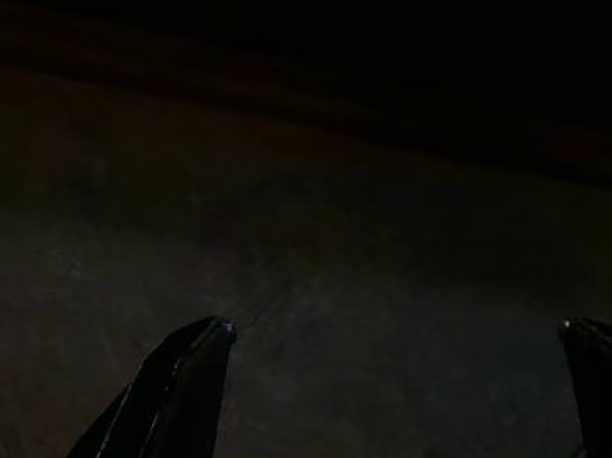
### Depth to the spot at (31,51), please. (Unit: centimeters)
13.3 centimeters.

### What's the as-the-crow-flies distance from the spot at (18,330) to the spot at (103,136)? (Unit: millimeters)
It comes to 82 millimeters.

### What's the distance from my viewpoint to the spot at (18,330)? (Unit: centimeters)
18.9 centimeters.

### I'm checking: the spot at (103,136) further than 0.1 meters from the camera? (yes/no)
yes

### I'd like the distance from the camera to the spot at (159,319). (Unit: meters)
About 0.184 meters from the camera.

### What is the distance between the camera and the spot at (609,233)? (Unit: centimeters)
15.8 centimeters or so.

